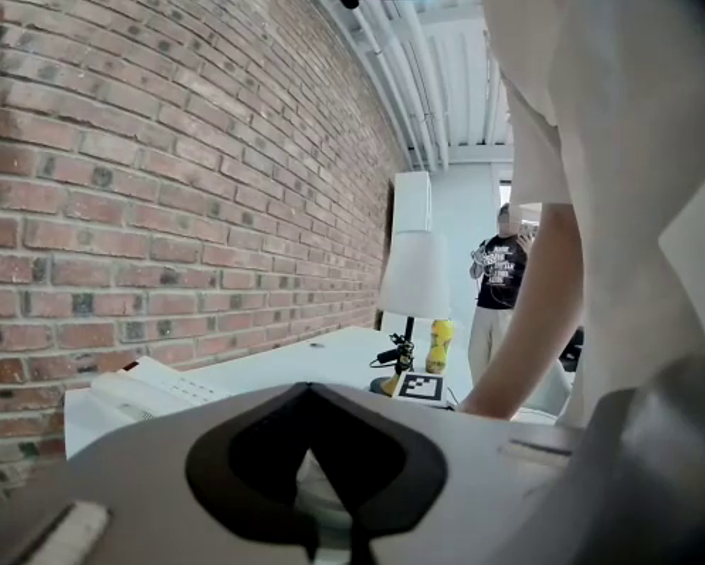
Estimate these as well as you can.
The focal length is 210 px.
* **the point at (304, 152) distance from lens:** 721 millimeters
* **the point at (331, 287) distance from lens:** 1027 millimeters
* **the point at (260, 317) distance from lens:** 623 millimeters
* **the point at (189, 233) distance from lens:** 386 millimeters
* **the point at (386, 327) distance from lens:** 1757 millimeters
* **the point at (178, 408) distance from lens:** 200 millimeters
